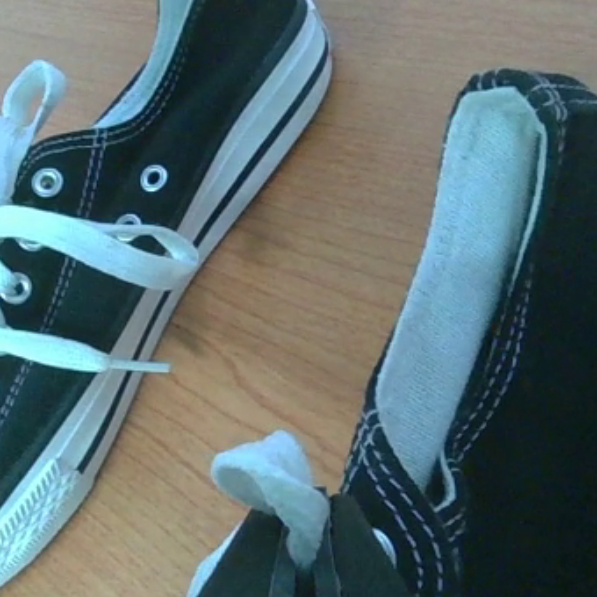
Suppose a robot must pull the white sole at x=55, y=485, not push it, so it ends up further off-centre in the image. Which side of the white sole should the gripper hold, right or left?
Answer:
left
If y grows downward from the top of the photo, does the metal eyelet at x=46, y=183 have a bigger y than the white sole?
Answer:
no
If this photo were rotated 90 degrees counterclockwise, would the white sole end up nearer the top or bottom?
Answer:
bottom
